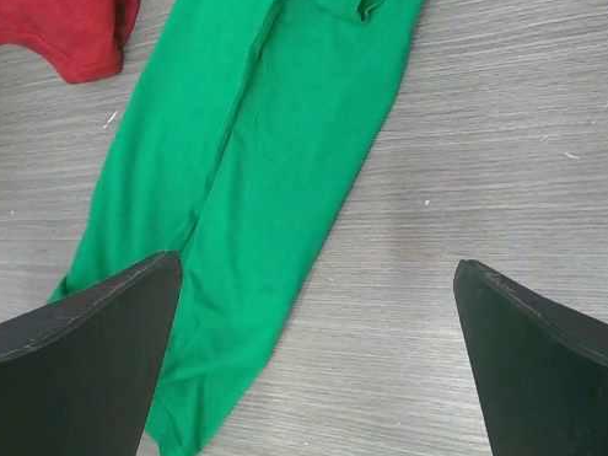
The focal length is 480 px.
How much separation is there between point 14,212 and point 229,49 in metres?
0.299

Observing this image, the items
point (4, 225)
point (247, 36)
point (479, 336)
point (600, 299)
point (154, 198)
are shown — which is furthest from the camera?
point (4, 225)

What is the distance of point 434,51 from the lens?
1.084 feet

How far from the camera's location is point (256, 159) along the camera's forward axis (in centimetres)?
38.6

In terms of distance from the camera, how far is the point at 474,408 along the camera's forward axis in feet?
1.047

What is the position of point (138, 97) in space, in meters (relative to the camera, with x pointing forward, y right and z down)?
(0.433, -0.149, -0.117)

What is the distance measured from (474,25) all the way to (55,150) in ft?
1.336

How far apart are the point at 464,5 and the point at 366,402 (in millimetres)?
289

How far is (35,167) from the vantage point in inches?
19.67

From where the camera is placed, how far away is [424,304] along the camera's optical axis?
0.333 m

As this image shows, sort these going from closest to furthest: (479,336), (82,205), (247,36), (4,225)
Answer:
(479,336) → (247,36) → (82,205) → (4,225)

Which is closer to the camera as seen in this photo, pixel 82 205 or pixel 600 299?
pixel 600 299

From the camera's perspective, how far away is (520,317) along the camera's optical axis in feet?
0.323

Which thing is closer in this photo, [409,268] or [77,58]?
[409,268]

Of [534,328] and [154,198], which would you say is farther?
[154,198]

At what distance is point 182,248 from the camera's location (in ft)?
1.361

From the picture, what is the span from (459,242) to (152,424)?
0.305 meters

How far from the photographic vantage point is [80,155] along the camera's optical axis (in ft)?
1.551

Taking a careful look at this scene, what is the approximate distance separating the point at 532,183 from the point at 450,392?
15.0 cm

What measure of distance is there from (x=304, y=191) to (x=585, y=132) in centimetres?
19.5

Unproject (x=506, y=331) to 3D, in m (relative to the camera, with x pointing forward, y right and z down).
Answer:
(0.106, 0.045, 0.023)

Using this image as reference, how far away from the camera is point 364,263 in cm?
35.2

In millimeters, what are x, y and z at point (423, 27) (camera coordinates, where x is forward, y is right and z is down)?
(333, 85, -143)
